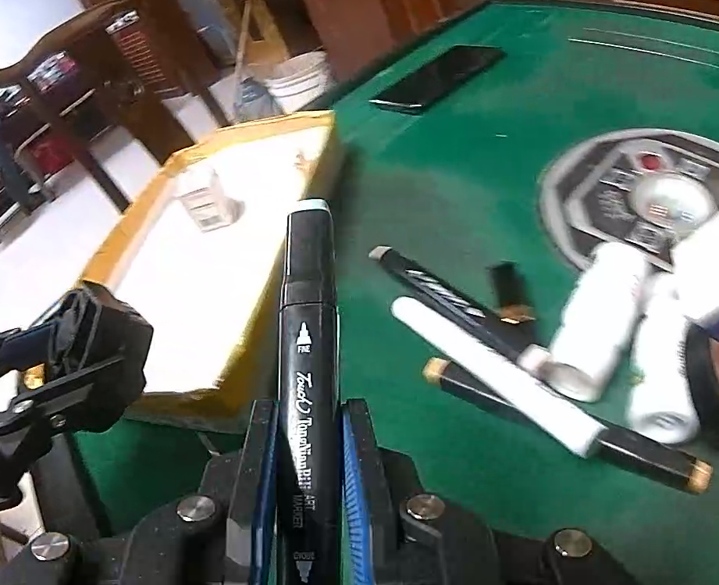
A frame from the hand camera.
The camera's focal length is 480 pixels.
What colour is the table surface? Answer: The table surface is green.
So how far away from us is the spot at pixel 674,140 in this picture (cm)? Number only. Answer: 30.8
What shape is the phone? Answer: A flat rectangle
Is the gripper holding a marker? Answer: Yes, the gripper is holding a marker.
